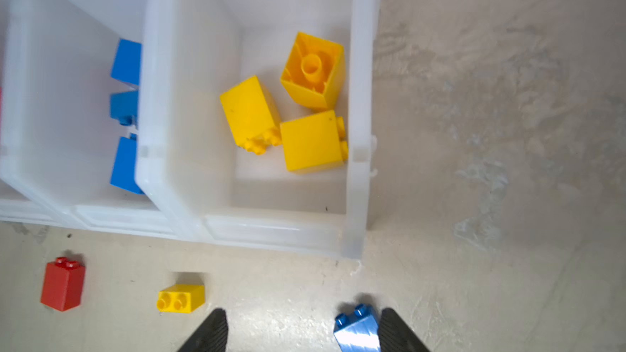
Q1. With only leftward moves allowed in the camera's view, which of the yellow lego at (251, 112) or the small blue brick at (355, 330) should be moved to close the gap between them?
A1. the small blue brick

Q2. In a mirror-image copy of the picture, is the yellow lego at (251, 112) farther right than the small blue brick at (355, 330)?
A2. yes

Q3. If the image is covered over from the bottom upward, is the small blue brick at (355, 330) hidden before the yellow lego at (251, 112)?
A3. yes

